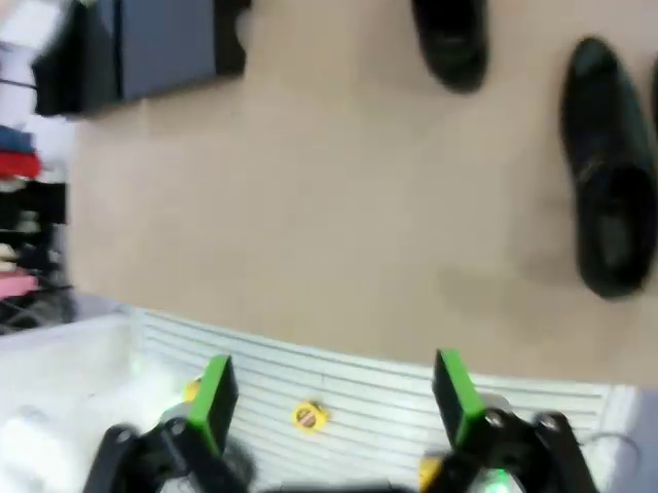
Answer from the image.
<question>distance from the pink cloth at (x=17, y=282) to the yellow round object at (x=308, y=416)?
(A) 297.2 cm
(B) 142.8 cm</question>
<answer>B</answer>
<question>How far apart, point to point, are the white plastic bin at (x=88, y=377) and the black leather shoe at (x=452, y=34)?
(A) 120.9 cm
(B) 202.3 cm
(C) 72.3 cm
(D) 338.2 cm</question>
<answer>B</answer>
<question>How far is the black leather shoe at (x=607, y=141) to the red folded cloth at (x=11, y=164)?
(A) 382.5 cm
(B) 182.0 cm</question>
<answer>B</answer>
